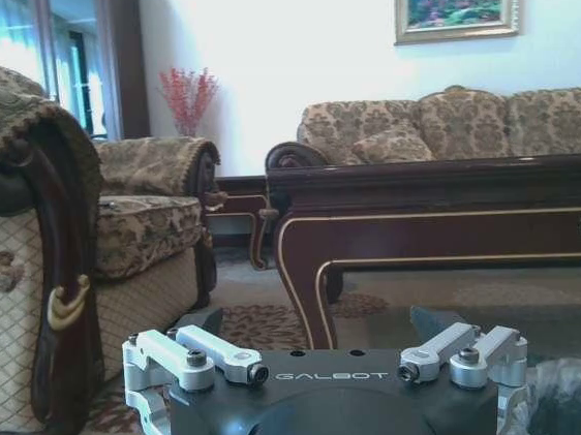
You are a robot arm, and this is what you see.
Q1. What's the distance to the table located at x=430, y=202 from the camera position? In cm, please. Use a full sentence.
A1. From the viewpoint of this photo, the table located at x=430, y=202 is 81.0 cm away.

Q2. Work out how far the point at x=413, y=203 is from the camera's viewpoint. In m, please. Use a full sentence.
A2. The camera sees the point at x=413, y=203 at a depth of 0.814 m.

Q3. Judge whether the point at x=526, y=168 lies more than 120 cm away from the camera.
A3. No.

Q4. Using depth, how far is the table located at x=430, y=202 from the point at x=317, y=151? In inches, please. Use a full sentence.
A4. distance from the table located at x=430, y=202 to the point at x=317, y=151 is roughly 48.7 in

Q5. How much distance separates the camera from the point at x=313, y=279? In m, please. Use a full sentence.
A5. The point at x=313, y=279 lies at roughly 0.861 m from the camera.

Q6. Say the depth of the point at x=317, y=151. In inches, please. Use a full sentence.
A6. From the viewpoint of this photo, the point at x=317, y=151 is 78.8 in away.

